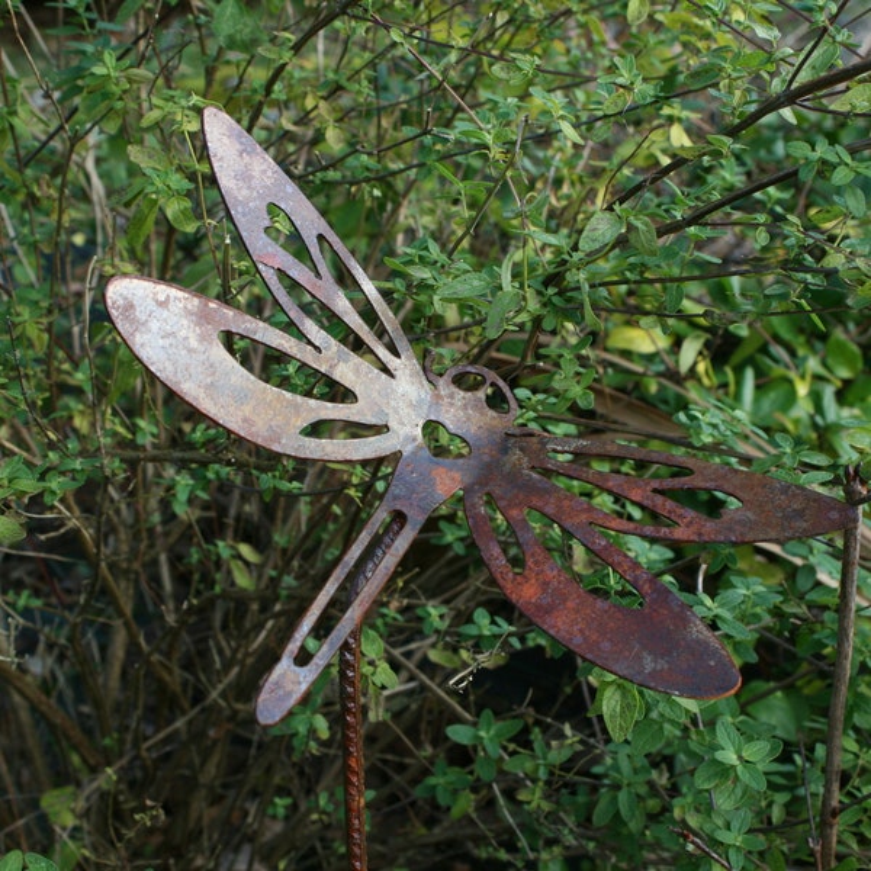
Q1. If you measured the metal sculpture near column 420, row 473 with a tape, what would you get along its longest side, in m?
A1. 0.364 meters

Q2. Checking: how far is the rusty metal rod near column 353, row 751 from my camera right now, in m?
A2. 0.869 meters

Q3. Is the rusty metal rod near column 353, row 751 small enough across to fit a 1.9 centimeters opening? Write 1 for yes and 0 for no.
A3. 1

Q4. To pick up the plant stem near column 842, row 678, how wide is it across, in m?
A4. 0.008 meters

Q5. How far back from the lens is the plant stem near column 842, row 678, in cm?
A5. 98.5 centimeters

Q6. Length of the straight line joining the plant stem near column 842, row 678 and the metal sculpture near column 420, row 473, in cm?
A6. 29.7 centimeters

